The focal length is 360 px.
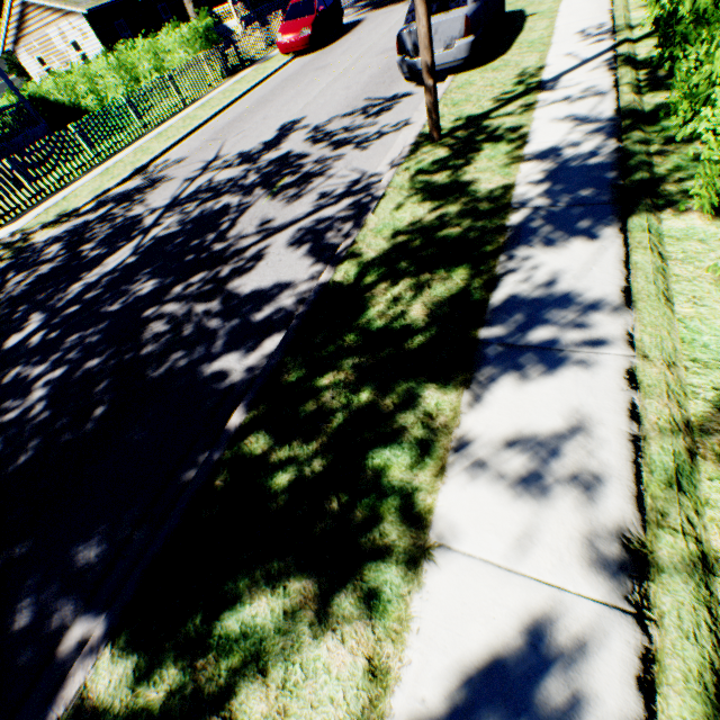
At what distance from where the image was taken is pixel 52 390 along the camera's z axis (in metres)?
4.80

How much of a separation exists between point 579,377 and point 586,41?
8810mm

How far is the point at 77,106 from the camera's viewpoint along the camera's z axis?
70.3 feet

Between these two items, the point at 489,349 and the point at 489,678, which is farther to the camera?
the point at 489,349

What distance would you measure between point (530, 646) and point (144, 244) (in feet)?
27.2

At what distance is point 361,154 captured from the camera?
7168 mm

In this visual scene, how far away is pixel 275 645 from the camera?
2.23m

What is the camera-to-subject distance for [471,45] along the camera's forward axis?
782 centimetres

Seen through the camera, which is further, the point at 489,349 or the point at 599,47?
the point at 599,47

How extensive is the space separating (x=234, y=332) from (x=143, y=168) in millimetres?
9853

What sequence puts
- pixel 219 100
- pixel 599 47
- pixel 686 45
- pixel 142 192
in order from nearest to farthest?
pixel 686 45 < pixel 599 47 < pixel 142 192 < pixel 219 100

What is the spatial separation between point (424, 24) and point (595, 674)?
23.6 feet

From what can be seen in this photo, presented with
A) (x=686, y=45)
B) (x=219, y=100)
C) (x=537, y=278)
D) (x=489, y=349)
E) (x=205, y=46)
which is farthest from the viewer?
(x=205, y=46)

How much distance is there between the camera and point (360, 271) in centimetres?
448

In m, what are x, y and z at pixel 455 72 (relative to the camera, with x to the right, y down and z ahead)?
(2.25, -6.81, 8.53)

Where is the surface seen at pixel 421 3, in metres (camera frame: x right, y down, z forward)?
(0.85, -4.93, 4.98)

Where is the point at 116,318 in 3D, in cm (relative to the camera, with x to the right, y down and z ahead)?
(-377, -64, 557)

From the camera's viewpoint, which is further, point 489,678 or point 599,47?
point 599,47

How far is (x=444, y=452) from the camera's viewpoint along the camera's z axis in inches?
107

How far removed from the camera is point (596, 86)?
238 inches

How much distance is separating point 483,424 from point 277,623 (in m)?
1.96

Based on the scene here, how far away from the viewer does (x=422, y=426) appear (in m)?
2.91

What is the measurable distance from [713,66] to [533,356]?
348 centimetres
